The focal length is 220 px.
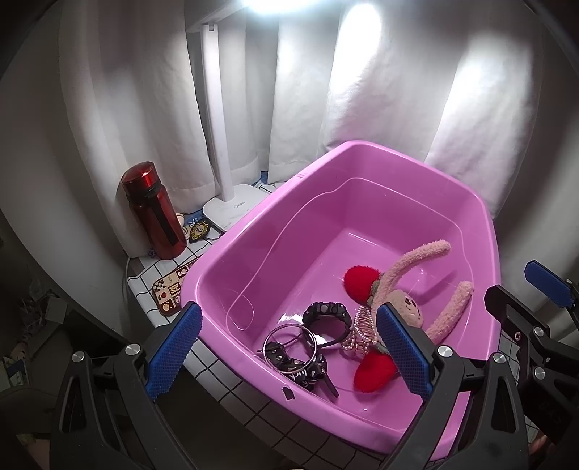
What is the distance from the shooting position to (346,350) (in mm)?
285

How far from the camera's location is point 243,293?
0.219 meters

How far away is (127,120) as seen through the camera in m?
0.277

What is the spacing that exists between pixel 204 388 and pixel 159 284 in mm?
201

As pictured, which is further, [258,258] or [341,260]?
[341,260]

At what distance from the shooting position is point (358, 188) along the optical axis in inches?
14.48

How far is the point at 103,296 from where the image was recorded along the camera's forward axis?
39.7cm

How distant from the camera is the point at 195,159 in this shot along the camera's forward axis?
381 millimetres

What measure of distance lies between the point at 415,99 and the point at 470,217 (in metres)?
0.206

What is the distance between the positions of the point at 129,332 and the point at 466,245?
837 millimetres

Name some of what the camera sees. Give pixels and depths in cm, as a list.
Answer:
- white checked tablecloth [224,372]: 25.8 cm
- pink plastic tub [253,231]: 19.8 cm
- small patterned mat [172,286]: 34.5 cm
- black watch [326,313]: 27.8 cm
- red bottle [153,209]: 30.8 cm

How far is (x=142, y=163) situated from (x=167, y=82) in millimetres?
144

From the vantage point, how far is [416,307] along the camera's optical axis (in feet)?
0.914

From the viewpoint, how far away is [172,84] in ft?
0.835

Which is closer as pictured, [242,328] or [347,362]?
[242,328]

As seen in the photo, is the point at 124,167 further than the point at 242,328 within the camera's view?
Yes

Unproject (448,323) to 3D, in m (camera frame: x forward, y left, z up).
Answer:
(0.182, -0.171, -0.088)

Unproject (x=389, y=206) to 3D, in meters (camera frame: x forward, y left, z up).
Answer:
(0.357, -0.175, 0.061)
